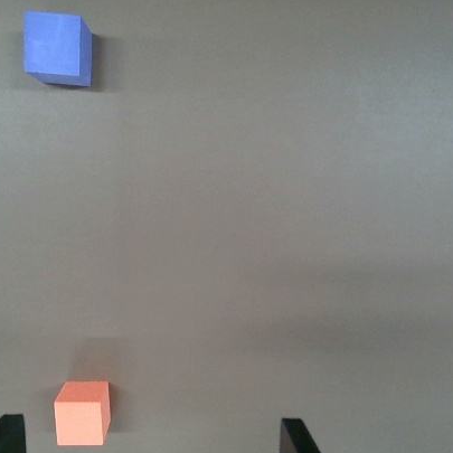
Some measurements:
Q: Suppose a haze effect is added that grows stronger toward the bottom of the picture; which of the orange block near <82, 405> or the blue block near <56, 37> looks hazier?
1) the orange block 2) the blue block
A: 1
Q: To drag the blue block near <56, 37> toward the middle of the image, which side of it do you hold, left or right?
1) left 2) right
A: 2
Q: One statement says the orange block near <82, 405> is right of the image centre; another says it is left. Which should be accepted, the first or the second?
1) the second 2) the first
A: 1
Q: After a vertical flip of this frame, where would the blue block near <56, 37> appear: right or left?
1) right 2) left
A: 2
